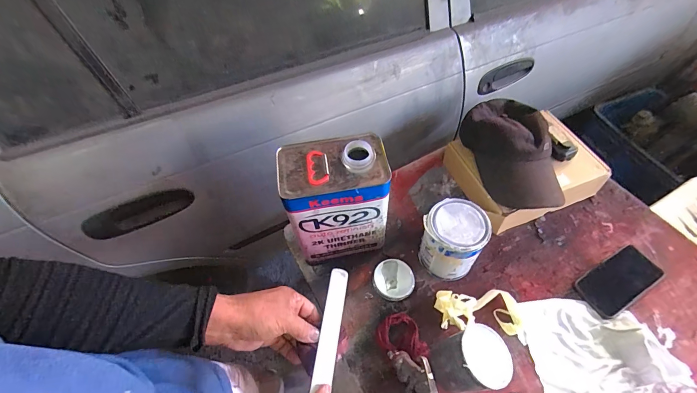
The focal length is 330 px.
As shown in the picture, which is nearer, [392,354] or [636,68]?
[392,354]

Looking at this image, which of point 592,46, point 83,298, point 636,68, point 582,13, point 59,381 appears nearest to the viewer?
point 59,381

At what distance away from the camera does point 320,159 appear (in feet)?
1.649

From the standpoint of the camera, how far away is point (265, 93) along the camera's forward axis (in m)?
0.624

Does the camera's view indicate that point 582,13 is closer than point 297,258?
No

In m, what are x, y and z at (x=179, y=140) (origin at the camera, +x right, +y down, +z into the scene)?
(-0.306, -0.102, 0.597)

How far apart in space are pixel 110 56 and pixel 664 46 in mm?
1667

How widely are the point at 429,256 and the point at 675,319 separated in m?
0.437

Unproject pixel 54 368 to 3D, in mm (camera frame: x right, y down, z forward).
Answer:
(-178, 104, 200)

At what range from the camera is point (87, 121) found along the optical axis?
551 millimetres

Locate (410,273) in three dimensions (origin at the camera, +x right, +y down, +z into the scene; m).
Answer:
(0.118, 0.148, 0.633)

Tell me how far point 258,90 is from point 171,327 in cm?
43.2

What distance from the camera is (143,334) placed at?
34.0 cm

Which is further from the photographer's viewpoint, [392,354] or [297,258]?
[297,258]

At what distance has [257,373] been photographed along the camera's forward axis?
0.719 metres

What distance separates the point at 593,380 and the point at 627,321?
0.402ft

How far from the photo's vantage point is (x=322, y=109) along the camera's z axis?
26.11 inches

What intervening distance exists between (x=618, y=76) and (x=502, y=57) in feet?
2.324

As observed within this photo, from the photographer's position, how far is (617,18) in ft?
2.983

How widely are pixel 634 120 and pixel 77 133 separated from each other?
5.626ft

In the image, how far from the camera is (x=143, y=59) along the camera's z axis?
54.3 centimetres

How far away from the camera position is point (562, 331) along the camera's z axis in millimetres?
569

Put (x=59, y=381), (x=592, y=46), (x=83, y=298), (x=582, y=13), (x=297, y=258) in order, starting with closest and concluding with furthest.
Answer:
(x=59, y=381), (x=83, y=298), (x=297, y=258), (x=582, y=13), (x=592, y=46)
